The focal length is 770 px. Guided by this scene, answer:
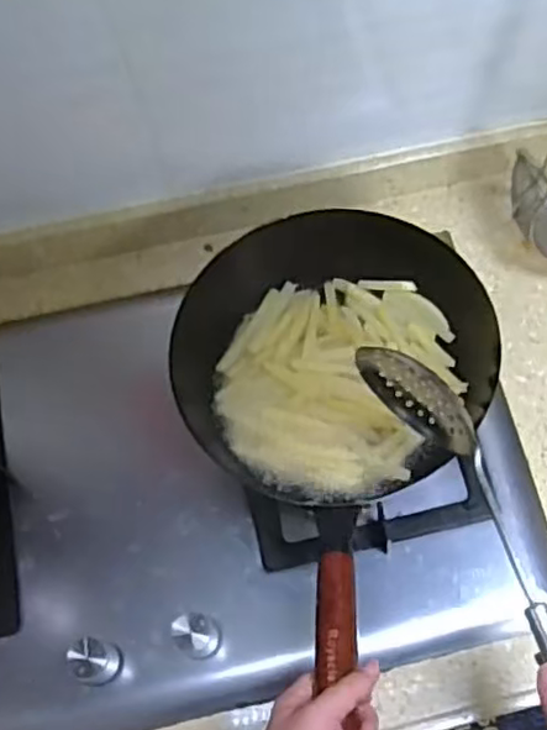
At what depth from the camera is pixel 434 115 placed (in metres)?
0.835

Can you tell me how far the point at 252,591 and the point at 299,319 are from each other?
256 millimetres

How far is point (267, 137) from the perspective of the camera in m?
0.822

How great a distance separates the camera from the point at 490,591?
667 mm

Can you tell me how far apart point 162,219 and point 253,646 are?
17.61 inches

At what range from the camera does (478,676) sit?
64.2cm

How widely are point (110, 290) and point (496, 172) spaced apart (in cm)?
44.7

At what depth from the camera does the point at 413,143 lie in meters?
0.860

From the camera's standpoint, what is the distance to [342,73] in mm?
786

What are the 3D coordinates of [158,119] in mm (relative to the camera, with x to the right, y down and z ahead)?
(-98, -217, 777)

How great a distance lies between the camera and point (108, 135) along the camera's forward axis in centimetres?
78.6

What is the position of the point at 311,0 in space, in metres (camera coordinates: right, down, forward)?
(0.039, -0.304, 0.724)

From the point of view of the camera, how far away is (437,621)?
0.664 meters

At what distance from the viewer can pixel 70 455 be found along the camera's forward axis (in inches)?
30.35

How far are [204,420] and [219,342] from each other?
0.076 m

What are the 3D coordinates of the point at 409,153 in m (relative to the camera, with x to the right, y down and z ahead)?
(0.151, -0.220, 0.867)

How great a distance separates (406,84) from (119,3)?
27.9 centimetres

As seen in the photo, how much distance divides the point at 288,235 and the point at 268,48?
0.528 ft
